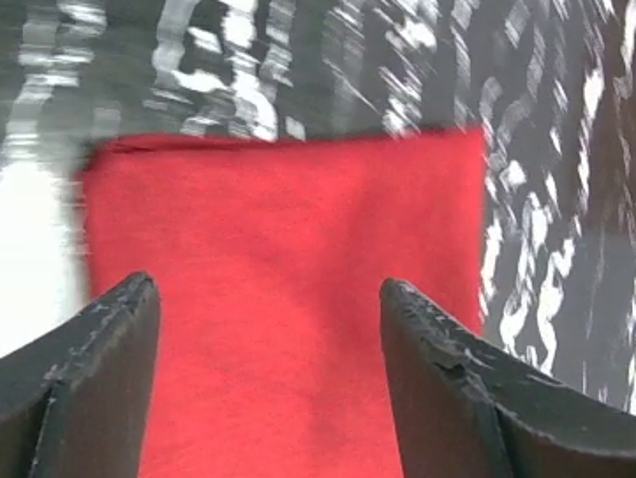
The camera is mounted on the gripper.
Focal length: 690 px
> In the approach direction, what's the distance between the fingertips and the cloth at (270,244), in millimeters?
135 mm
